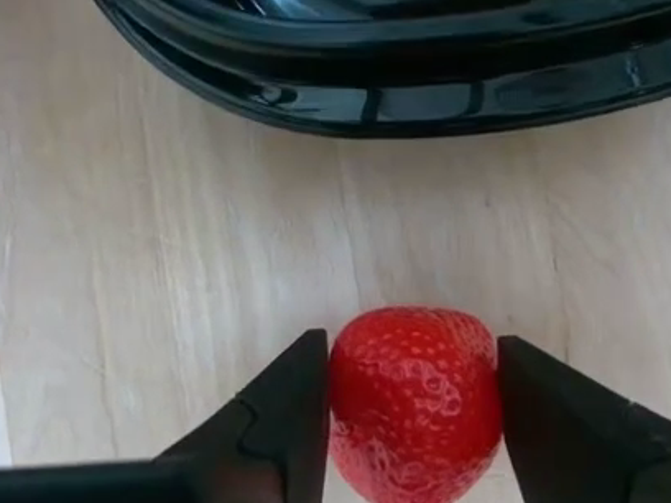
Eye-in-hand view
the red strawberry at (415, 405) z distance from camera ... 9 cm
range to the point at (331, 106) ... 8 cm
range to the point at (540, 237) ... 12 cm
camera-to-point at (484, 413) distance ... 9 cm
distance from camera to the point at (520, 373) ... 9 cm
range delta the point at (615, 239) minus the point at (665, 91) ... 4 cm
